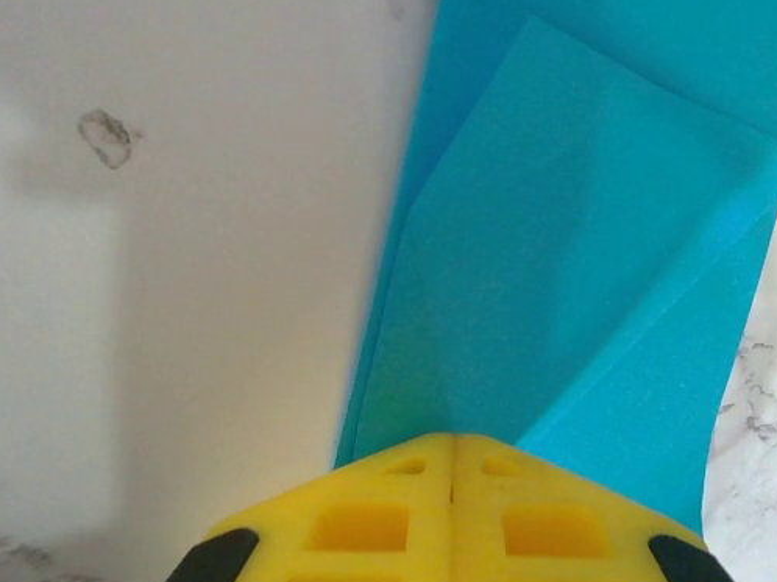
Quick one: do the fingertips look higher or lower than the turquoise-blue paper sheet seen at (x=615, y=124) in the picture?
Lower.
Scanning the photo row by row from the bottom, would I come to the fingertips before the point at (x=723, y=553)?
No.
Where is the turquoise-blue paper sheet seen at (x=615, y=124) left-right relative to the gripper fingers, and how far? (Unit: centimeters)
2.5 cm to the right.
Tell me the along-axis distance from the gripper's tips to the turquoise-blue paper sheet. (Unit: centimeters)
About 2.7 cm.
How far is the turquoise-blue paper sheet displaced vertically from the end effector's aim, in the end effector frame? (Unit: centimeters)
4.7 cm up.
